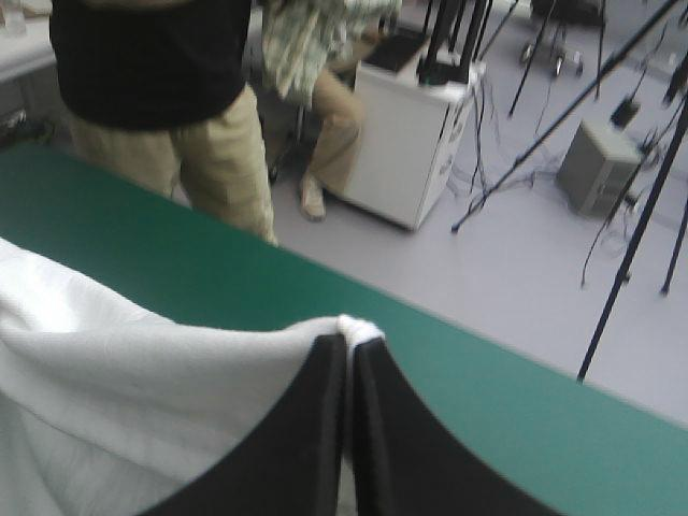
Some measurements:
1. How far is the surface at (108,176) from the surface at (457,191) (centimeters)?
180 cm
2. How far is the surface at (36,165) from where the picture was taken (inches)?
37 in
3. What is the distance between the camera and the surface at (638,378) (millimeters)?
1741 mm
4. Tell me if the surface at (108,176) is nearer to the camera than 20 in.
nope
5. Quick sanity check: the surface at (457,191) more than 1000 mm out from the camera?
yep
